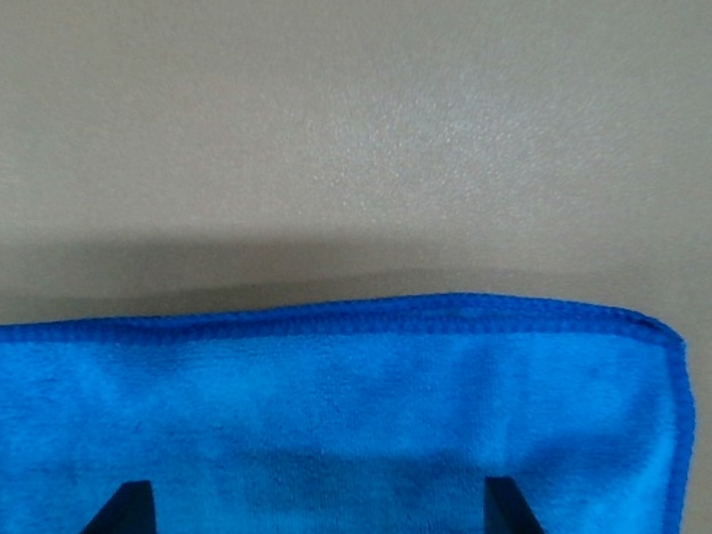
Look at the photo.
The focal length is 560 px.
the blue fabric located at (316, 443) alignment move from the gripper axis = Left: 0.1 cm / up: 1.2 cm.
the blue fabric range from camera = 16.9 cm.
